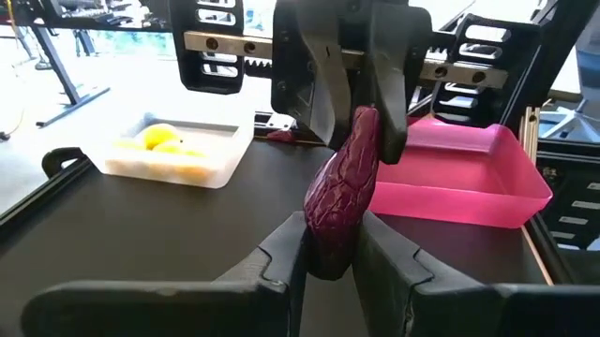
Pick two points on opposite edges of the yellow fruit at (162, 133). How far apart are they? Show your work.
Real size ≈ 5.4 cm
Edge pixels: (144, 139), (175, 129)
Size in pixels = √((175 − 144)² + (139 − 129)²) = 33 px
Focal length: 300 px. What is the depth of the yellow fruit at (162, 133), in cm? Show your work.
Distance from the camera = focal length × real size ÷ size in pixels = 300 × 5.4 ÷ 33 = 49.1 cm
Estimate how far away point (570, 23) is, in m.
0.40
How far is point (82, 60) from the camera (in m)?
3.47
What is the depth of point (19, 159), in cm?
206.5
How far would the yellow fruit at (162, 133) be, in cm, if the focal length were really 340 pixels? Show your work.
Distance from the camera = focal length × real size ÷ size in pixels = 340 × 5.4 ÷ 33 = 55.6 cm
